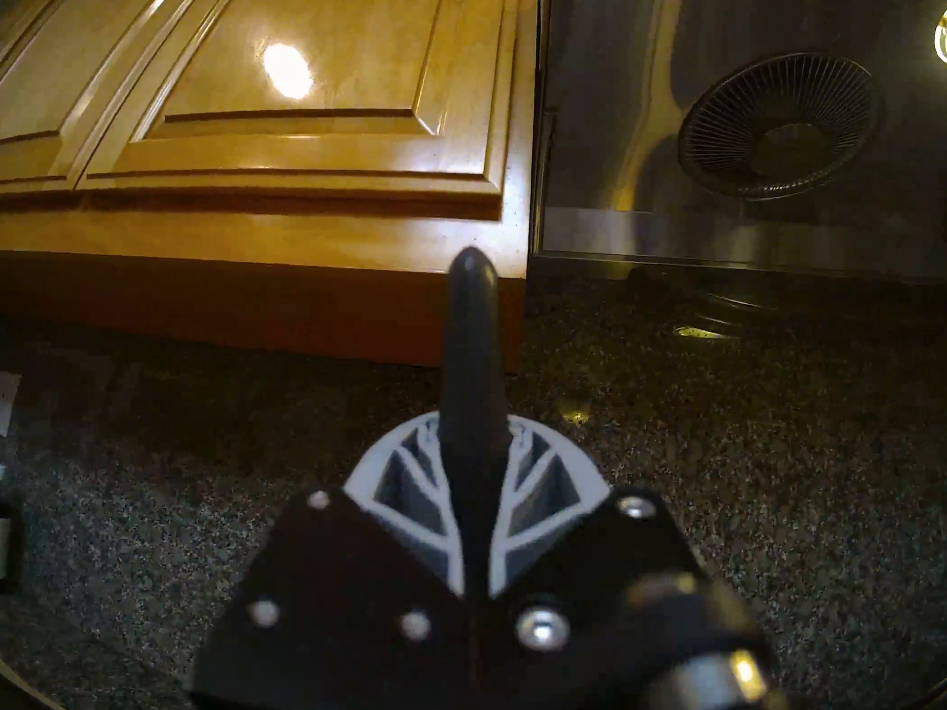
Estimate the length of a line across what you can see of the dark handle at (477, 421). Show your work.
Physical size ≈ 1.6 cm
Edge pixels: (439, 424), (507, 419)
Size in the image = √((507 − 439)² + (424 − 419)²) = 68 px
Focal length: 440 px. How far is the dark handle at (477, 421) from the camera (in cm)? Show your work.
Distance = focal length × physical size / size in the image = 440 × 1.6 / 68 = 10.4 cm
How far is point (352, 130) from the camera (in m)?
0.36
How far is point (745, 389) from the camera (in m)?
0.54
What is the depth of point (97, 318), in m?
0.57
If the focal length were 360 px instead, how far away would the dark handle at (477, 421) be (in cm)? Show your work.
Distance = focal length × physical size / size in the image = 360 × 1.6 / 68 = 8.5 cm
